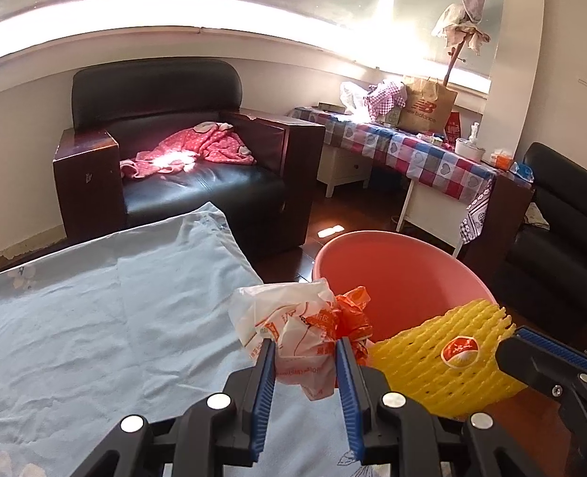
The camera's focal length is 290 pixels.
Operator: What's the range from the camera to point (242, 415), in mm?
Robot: About 71 mm.
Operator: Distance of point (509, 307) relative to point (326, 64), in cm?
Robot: About 183 cm.
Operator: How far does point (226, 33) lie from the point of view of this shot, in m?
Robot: About 1.20 m.
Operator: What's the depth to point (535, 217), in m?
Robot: About 1.08 m.
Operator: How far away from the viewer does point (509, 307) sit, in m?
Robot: About 1.08 m.
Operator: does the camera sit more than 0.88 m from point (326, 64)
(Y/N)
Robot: Y.
